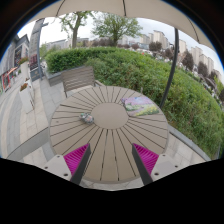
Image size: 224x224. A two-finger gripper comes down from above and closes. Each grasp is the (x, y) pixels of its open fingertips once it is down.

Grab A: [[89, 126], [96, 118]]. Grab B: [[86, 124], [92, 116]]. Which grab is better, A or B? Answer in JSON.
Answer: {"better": "B", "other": "slips"}

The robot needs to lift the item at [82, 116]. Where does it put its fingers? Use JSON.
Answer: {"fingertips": [[88, 125], [92, 115]]}

